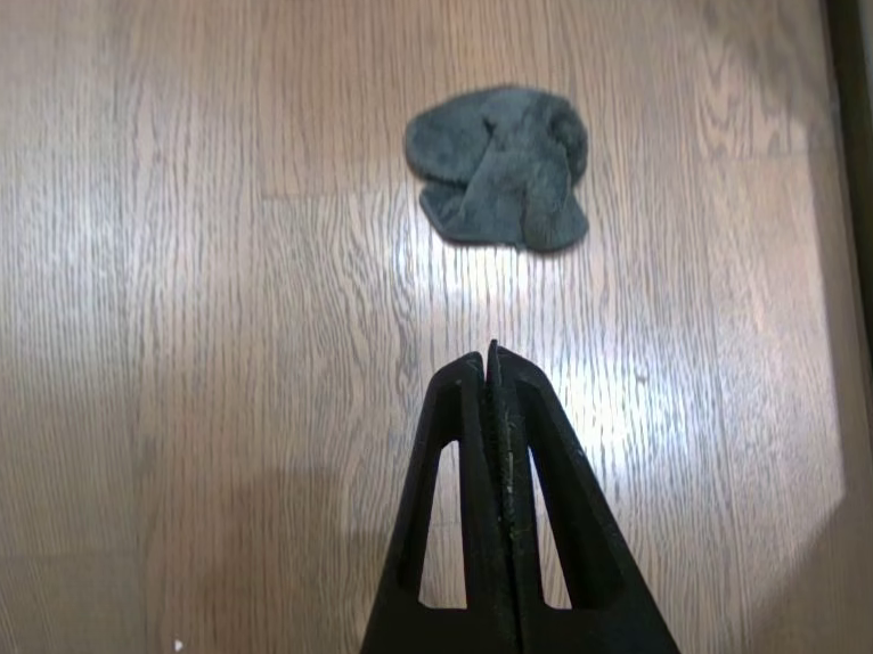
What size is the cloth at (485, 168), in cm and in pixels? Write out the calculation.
Physical span ≈ 14.7 cm
Edge pixels: (410, 168), (584, 170)
Span in the image = √((584 - 410)² + (170 - 168)²) = 174 px
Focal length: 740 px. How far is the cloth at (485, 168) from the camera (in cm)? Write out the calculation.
Distance from the camera = focal length · physical span / span in the image = 740 · 14.7 / 174 = 62.5 cm
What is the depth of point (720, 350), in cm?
62.0
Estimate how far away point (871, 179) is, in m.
0.59
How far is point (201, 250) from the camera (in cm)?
63.8
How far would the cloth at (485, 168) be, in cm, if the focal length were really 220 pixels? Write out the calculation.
Distance from the camera = focal length · physical span / span in the image = 220 · 14.7 / 174 = 18.6 cm
